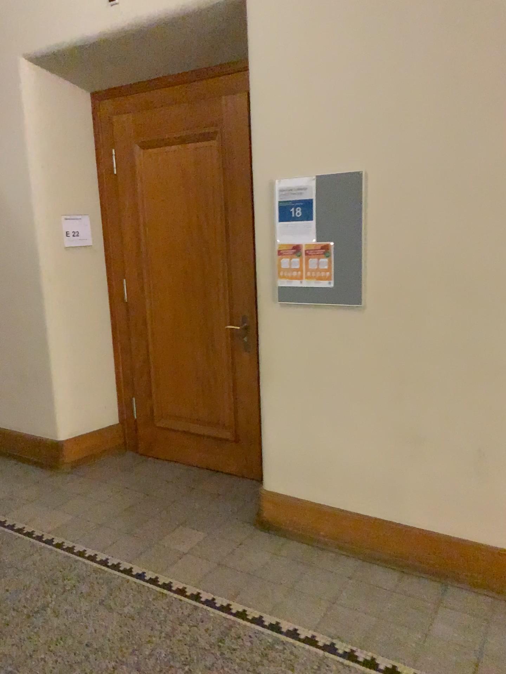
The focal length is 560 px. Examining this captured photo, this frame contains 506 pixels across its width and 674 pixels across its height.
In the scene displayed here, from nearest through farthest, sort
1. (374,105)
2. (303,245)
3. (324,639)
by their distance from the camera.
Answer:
(324,639), (374,105), (303,245)

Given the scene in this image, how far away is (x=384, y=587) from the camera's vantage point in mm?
2469

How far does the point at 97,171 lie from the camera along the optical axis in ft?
12.7

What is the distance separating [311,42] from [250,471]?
8.17 feet

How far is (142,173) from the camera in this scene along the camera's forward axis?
3.66m

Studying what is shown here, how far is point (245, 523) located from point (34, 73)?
9.80 ft

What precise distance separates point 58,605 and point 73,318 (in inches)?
76.8

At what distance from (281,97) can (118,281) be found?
1.88 meters

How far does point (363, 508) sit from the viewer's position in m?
2.71

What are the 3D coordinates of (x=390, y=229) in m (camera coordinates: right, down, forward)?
(0.60, -0.44, 2.42)

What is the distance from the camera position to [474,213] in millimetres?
2215

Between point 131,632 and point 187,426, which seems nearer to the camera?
point 131,632

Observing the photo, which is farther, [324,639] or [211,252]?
[211,252]

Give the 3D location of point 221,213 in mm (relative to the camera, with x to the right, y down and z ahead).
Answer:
(-186, -710, 3408)

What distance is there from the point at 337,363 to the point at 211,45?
74.4 inches

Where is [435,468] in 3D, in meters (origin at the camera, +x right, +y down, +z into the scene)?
(0.82, 0.62, 2.50)

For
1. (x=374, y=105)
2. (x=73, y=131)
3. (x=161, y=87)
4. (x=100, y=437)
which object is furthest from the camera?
(x=100, y=437)

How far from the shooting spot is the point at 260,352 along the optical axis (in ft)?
9.39

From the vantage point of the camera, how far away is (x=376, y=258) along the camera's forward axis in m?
2.47

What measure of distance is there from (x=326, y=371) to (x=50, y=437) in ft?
7.15

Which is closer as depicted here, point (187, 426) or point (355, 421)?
point (355, 421)

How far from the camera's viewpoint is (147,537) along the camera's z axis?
2945 mm

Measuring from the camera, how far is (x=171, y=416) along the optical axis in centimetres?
390
